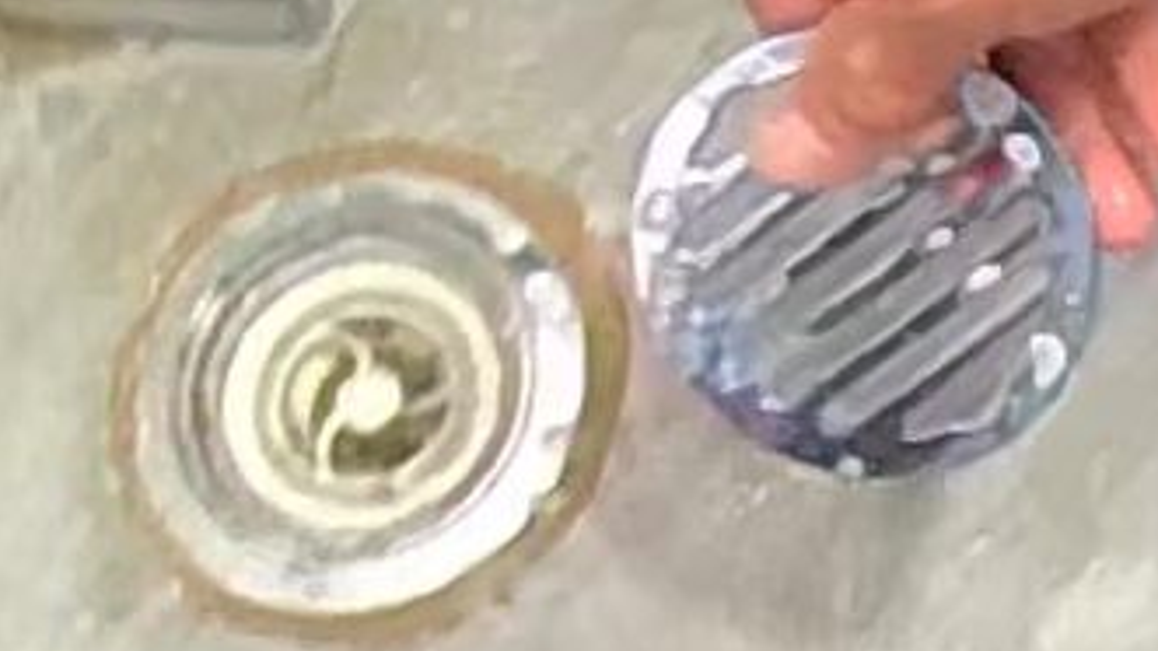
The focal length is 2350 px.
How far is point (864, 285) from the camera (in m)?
0.468
